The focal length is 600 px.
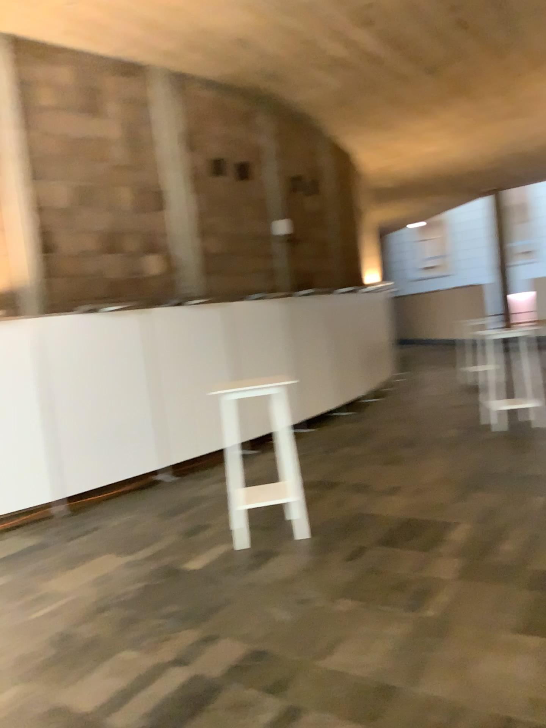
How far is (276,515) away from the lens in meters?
4.91

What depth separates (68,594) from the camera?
3.88m

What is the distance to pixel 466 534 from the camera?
4.05 meters

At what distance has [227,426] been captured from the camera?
4.23 meters

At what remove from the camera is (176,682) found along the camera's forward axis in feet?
9.12

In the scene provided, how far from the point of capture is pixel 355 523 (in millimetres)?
4480

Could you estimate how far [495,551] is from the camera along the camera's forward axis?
3.76 m

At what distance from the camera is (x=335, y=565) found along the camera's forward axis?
381 centimetres

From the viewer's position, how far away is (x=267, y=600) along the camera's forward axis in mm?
3461

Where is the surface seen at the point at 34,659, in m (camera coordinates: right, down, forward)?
(-1.24, 1.59, 3.13)

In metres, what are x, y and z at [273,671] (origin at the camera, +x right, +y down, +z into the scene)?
(0.01, 1.45, 2.77)

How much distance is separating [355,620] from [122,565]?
1.85 metres

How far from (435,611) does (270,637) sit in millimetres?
866

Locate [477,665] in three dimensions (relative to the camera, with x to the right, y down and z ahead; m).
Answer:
(0.90, 1.36, 2.63)
